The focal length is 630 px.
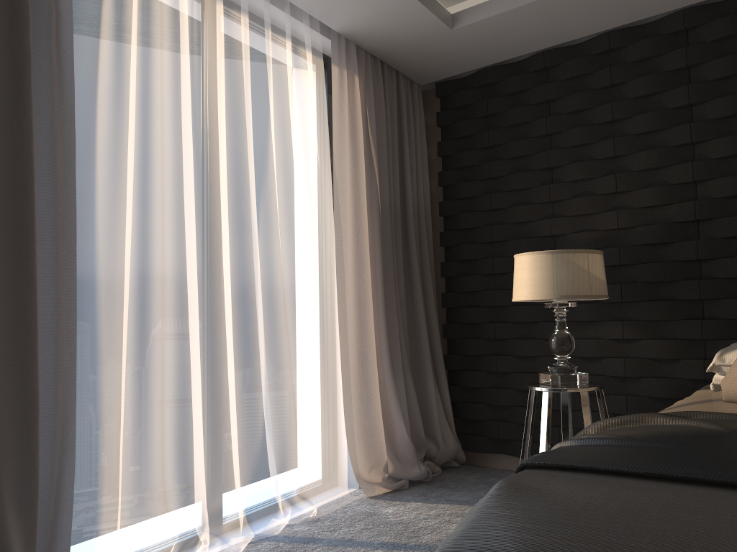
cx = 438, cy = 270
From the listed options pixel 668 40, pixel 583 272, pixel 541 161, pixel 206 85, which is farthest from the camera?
pixel 541 161

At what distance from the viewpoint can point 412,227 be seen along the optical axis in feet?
12.8

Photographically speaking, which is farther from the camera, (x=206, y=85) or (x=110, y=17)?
(x=206, y=85)

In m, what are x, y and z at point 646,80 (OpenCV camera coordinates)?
(1.10, -1.00, 3.35)

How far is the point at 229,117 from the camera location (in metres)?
2.78

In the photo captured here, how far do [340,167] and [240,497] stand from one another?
1.71 metres

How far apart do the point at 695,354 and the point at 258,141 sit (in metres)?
2.37

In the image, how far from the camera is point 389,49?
12.0ft

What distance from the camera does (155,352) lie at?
7.62 ft

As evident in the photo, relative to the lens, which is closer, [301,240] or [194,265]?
[194,265]

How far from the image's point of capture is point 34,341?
5.89 ft

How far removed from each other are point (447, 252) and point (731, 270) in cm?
174

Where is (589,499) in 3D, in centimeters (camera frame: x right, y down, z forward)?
(32, 49, 134)

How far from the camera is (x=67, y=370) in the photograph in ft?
6.42

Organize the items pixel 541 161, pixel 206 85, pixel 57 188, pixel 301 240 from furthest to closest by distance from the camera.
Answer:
pixel 541 161, pixel 301 240, pixel 206 85, pixel 57 188

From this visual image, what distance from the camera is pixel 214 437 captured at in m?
2.57

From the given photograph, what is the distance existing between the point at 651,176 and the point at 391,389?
1.81m

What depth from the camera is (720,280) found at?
311 centimetres

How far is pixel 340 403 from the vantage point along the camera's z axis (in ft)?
11.0

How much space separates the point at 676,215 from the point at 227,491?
8.15ft

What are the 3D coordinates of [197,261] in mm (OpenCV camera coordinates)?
(-985, -35, 2592)

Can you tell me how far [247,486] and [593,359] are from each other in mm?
1904

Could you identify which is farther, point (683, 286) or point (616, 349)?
point (616, 349)
